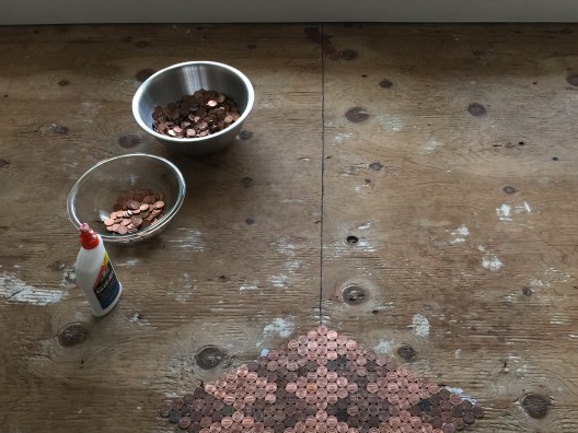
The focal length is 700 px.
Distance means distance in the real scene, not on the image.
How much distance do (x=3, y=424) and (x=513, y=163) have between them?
1.06 meters

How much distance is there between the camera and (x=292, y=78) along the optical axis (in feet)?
5.46

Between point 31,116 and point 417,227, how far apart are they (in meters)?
0.90

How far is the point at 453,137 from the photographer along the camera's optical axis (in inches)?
59.4

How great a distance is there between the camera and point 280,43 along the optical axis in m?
1.75

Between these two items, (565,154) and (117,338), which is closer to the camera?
(117,338)

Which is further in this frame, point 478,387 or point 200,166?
point 200,166

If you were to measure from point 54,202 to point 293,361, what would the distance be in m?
0.60

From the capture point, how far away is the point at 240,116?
1.49 m

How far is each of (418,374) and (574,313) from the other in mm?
307

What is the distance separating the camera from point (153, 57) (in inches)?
68.2

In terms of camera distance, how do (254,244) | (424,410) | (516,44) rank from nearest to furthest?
1. (424,410)
2. (254,244)
3. (516,44)

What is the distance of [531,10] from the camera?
5.65ft

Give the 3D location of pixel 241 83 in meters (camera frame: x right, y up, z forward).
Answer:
(-0.10, 0.29, 1.52)

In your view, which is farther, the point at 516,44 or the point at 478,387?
the point at 516,44

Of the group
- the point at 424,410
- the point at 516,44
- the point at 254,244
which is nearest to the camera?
the point at 424,410

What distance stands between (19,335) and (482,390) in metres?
0.79

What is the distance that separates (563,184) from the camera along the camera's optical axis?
1.41m

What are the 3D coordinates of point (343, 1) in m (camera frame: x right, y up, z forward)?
(0.14, 0.54, 1.74)

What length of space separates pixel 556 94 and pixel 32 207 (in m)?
1.16

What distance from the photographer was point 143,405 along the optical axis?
115 centimetres

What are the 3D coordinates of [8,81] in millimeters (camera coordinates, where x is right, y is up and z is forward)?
(-657, 318, 1692)

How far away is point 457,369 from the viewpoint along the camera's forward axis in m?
1.16
